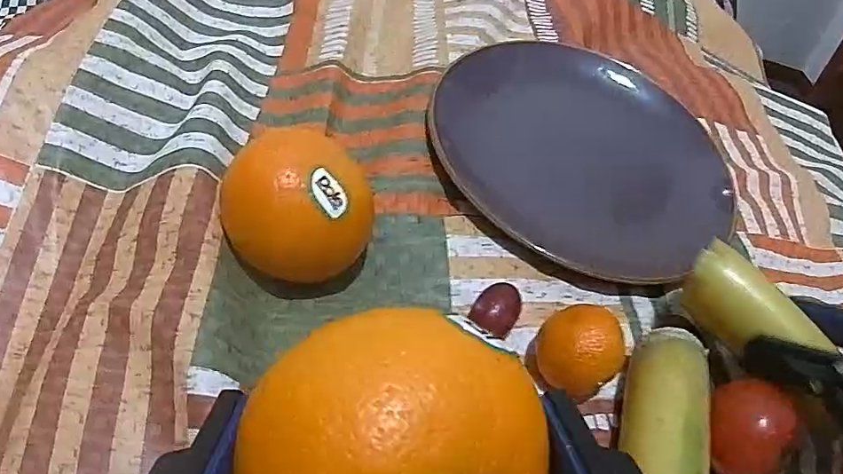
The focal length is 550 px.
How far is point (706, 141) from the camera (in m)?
0.314
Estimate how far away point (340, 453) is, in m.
0.079
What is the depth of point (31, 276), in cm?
21.1
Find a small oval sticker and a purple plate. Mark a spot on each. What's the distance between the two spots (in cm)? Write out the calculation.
Small oval sticker: at (330, 194), depth ≈ 20.6 cm
Purple plate: at (583, 163), depth ≈ 29.9 cm
Offset in the image plane ≈ 13.6 cm
Depth offset = 29.9 - 20.6 = 9.3 cm
Straight-line distance = √(offset in the image plane² + depth offset²) = √(13.6² + 9.3²) = 16.5 cm
